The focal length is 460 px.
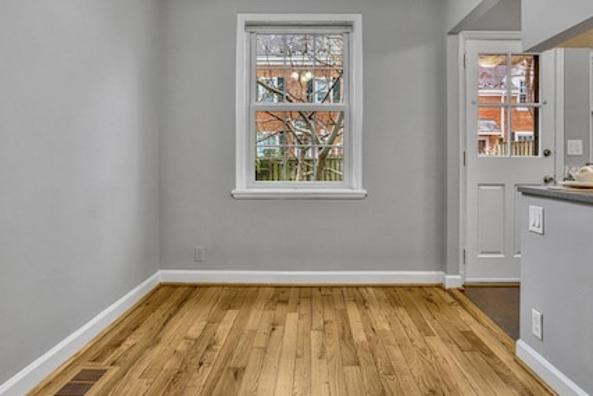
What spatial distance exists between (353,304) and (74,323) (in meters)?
1.81

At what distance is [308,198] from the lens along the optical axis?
3.85 metres

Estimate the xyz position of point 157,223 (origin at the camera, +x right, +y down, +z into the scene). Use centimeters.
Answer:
(-116, 20, 387)

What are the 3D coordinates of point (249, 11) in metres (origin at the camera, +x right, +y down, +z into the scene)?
(-0.40, -1.57, 3.75)

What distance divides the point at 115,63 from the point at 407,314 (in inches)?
101

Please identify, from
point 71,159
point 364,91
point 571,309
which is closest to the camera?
point 571,309

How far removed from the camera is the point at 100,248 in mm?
2850

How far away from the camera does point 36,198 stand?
2167 millimetres

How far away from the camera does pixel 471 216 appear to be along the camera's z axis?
3.85 m

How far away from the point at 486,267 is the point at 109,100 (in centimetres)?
321

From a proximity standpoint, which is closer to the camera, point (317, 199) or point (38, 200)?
point (38, 200)

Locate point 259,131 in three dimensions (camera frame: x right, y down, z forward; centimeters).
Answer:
(-32, -59, 396)

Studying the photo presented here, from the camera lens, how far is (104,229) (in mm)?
2899

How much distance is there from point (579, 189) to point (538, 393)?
94 cm

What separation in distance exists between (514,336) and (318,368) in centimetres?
126

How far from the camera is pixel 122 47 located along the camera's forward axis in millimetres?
3063

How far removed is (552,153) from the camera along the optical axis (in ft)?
12.4

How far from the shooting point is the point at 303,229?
3888 millimetres

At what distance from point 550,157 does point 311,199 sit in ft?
6.74

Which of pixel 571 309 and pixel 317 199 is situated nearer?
pixel 571 309

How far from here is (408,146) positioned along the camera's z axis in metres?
3.80

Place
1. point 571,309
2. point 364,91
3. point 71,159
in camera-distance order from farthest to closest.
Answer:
point 364,91 → point 71,159 → point 571,309

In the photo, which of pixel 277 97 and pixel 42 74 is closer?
pixel 42 74
